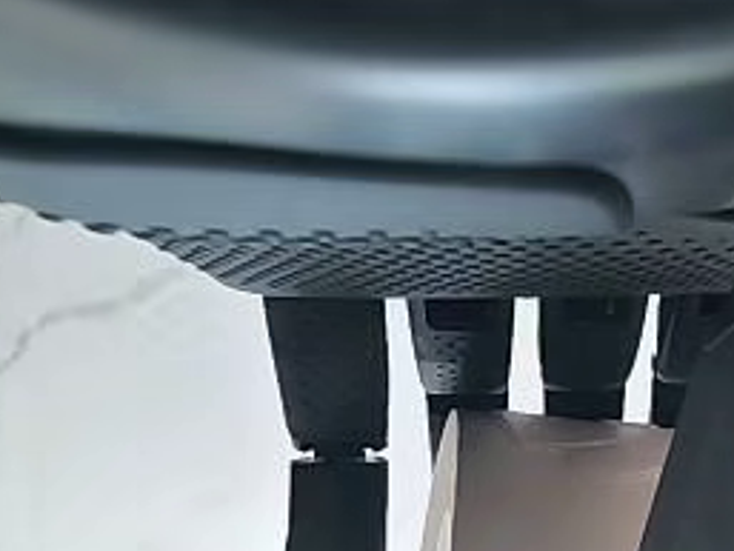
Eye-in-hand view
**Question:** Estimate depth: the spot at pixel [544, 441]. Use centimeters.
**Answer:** 12.8 cm

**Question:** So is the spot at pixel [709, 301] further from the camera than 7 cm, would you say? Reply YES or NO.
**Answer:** YES

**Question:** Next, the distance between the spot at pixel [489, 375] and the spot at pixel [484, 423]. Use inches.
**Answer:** 0.9 in

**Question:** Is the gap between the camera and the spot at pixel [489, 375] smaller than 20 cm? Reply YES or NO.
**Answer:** YES

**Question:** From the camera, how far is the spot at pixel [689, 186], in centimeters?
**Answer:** 6.1 cm

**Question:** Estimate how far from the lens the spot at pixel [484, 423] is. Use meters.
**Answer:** 0.133 m

